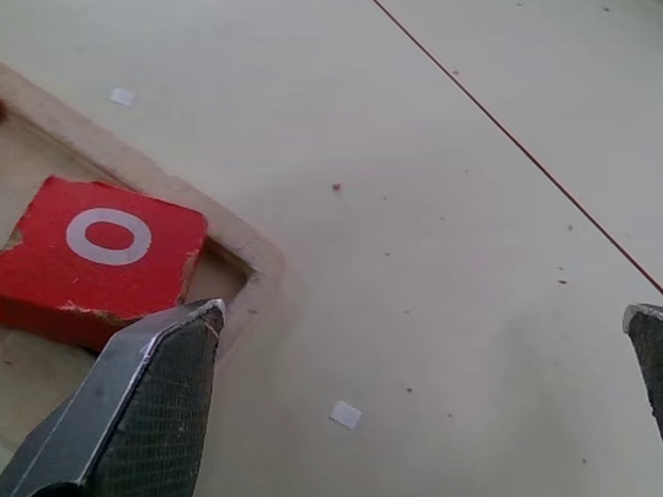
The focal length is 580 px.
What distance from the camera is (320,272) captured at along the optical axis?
0.418 ft

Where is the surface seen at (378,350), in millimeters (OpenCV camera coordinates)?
(10, 22, 122)

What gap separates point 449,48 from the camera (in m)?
0.198

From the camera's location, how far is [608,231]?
170 mm

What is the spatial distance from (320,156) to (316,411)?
68mm

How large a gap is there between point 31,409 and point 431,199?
10.7 cm

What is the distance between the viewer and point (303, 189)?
5.54 inches

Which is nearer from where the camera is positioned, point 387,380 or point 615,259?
point 387,380

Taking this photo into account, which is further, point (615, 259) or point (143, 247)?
point (615, 259)

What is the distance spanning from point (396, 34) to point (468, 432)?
0.134 metres

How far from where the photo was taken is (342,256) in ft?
0.434

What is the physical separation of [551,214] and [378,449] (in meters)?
0.093

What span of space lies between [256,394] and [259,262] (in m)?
0.029

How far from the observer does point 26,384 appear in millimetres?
93

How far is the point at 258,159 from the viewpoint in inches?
5.62

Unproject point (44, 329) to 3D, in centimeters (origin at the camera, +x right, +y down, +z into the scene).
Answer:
(-5.0, 1.4, 9.8)

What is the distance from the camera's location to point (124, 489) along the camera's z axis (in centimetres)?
6.1

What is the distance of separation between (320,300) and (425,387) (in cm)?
2.9

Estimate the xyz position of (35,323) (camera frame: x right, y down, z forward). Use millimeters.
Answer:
(-51, 13, 96)

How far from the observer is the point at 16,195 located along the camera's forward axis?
11.7cm

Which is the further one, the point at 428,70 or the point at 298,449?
the point at 428,70
